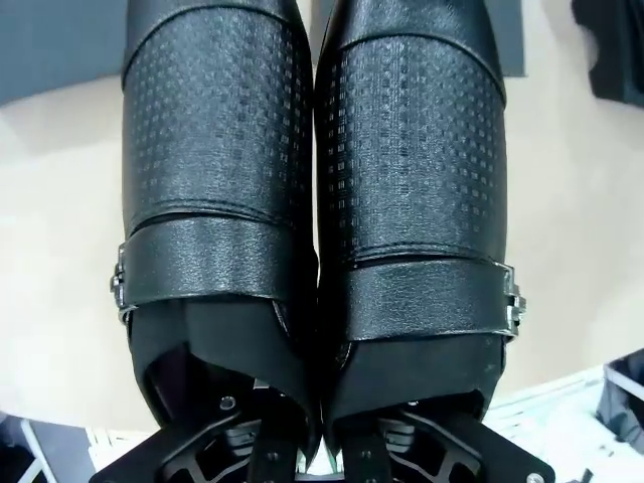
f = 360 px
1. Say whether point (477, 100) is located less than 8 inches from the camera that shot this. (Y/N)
Y
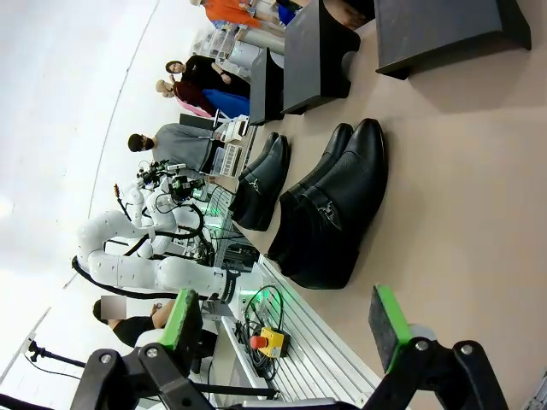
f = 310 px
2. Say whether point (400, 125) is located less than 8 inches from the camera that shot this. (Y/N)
N
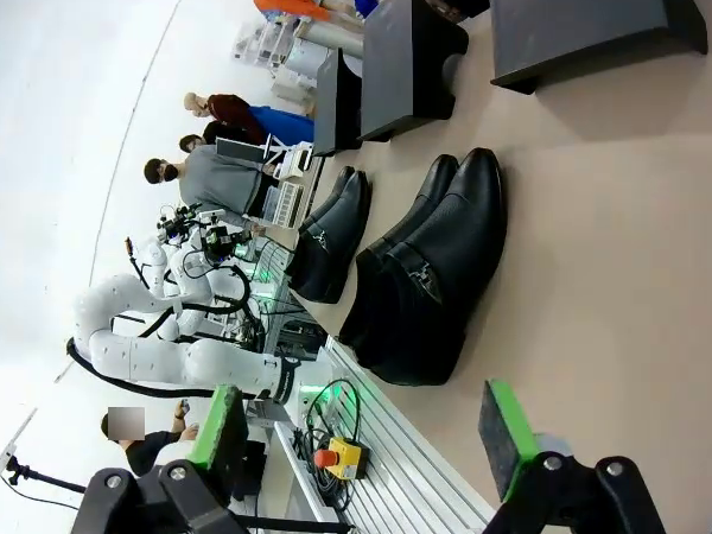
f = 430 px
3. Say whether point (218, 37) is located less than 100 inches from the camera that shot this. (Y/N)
N
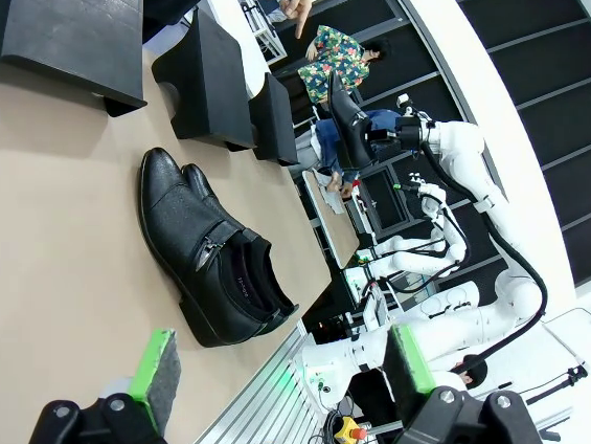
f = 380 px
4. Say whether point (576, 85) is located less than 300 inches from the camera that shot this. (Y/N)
Y
